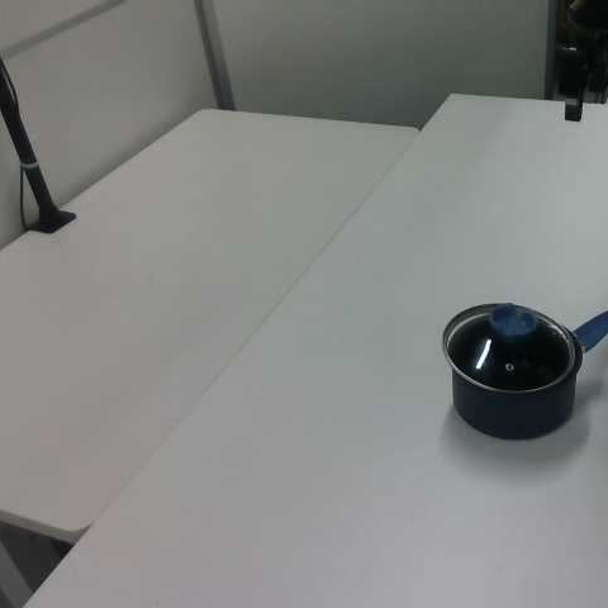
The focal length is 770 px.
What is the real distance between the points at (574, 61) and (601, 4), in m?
0.072
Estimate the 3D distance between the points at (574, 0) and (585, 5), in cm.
1.5
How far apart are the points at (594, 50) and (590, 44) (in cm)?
1.2
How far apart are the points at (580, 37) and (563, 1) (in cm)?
5.0
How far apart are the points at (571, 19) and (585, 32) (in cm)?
2.3
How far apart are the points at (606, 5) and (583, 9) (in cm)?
2.7
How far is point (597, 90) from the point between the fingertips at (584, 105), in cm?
4.4
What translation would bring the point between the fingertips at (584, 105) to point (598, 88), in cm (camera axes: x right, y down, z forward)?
2.5, -3.0, 2.2
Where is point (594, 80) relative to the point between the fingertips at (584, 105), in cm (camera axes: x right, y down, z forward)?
1.8, -4.0, 1.8
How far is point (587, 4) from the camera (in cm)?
93.9
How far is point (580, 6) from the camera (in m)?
0.943
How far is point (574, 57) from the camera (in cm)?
95.3
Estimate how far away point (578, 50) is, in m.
0.960
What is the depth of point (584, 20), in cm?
95.1
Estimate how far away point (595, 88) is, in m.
1.084
